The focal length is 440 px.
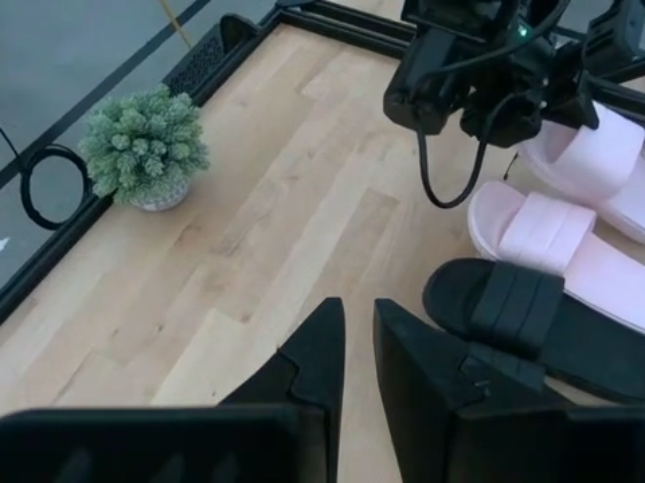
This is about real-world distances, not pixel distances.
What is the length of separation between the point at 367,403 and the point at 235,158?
38.3 cm

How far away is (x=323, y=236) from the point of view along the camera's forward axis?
572mm

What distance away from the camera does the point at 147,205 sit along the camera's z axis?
0.553m

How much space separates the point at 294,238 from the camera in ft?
1.868

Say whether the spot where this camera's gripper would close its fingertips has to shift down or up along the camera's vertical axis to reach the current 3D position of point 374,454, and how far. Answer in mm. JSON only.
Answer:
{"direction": "down", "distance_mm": 196}

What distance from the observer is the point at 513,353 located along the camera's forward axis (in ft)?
1.356

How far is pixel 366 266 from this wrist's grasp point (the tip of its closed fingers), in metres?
0.443

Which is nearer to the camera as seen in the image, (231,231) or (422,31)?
(422,31)

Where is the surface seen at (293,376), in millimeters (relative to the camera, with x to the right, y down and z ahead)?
(-4, 21, 66)

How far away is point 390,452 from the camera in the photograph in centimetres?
43.8

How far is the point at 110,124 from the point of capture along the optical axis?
484mm

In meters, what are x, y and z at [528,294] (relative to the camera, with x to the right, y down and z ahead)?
(0.205, 0.053, 0.430)

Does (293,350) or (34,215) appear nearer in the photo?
(293,350)

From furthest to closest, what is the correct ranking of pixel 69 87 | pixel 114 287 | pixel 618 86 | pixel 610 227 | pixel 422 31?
pixel 69 87 > pixel 618 86 > pixel 610 227 > pixel 114 287 > pixel 422 31

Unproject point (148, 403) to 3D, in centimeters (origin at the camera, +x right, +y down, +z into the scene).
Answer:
(-18.5, 17.2, 45.9)

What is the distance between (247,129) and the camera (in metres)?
0.668

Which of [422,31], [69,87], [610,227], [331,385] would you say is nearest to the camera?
[331,385]

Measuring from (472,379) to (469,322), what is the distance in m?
0.386

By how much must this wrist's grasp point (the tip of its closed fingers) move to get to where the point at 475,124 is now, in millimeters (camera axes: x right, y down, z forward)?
(143, -139, 329)

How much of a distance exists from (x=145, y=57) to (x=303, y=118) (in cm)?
177.6

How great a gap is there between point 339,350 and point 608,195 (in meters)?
0.495

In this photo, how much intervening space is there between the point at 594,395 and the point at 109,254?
1.872 ft

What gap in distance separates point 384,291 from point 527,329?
0.568 ft

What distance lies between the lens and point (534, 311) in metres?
0.416

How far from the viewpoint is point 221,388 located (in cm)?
46.8

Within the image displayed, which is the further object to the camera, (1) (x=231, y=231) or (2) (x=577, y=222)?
(1) (x=231, y=231)

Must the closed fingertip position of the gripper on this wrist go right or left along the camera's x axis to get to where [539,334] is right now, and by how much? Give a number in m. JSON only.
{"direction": "right", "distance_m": 0.191}
